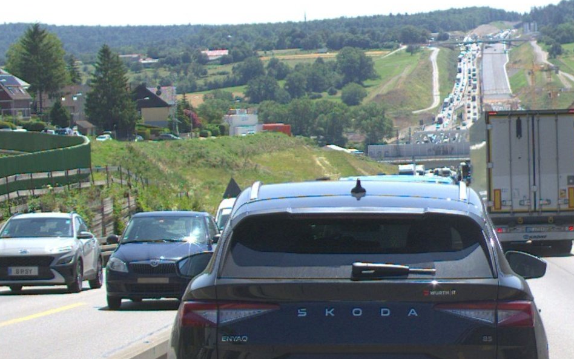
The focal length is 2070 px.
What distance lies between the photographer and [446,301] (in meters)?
8.84

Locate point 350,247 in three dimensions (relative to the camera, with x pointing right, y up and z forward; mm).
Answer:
(279, -294, 9029)

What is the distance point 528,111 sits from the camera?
55.8 meters

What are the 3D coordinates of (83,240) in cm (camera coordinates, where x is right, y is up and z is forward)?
(-383, -115, 3922)

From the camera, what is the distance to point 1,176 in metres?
54.0

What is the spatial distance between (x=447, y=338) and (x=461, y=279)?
0.26m

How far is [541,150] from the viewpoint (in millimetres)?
56049

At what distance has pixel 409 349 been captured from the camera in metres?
8.87

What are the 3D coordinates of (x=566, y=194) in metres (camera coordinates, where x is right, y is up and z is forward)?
(7.57, -0.41, 55.98)

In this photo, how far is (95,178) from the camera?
227 feet

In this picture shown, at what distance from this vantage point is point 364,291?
350 inches

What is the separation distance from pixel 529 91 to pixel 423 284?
47.4m

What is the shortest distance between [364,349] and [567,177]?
4771 cm

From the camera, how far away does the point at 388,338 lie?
887 centimetres

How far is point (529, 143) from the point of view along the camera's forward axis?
56.1 metres

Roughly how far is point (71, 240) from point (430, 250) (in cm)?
3069

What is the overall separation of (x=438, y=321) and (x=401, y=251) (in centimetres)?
41
